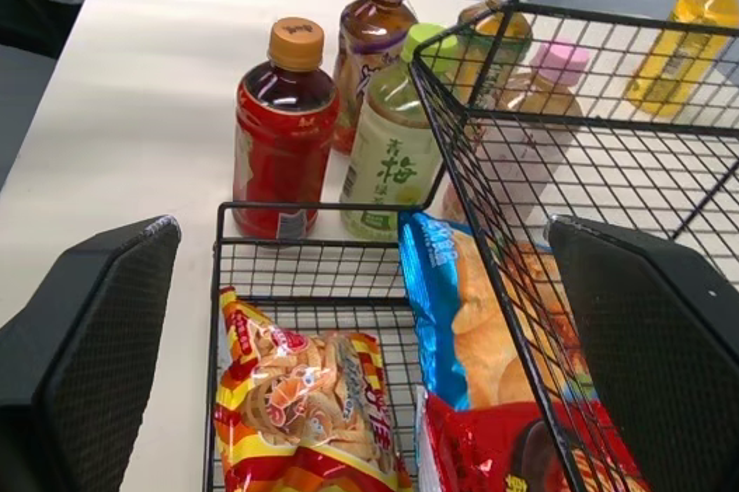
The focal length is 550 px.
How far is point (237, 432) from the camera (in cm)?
22.4
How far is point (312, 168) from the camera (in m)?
0.331
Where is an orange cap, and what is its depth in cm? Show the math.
Pixel: (296, 38)
Endpoints: (293, 71), (299, 19)
Size in pixels = √((299 − 293)² + (71 − 19)²) = 52 px
Physical size ≈ 2.9 cm
Distance from the camera = focal length × physical size ÷ size in pixels = 550 × 2.9 ÷ 52 = 30.7 cm
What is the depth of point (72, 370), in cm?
6.0
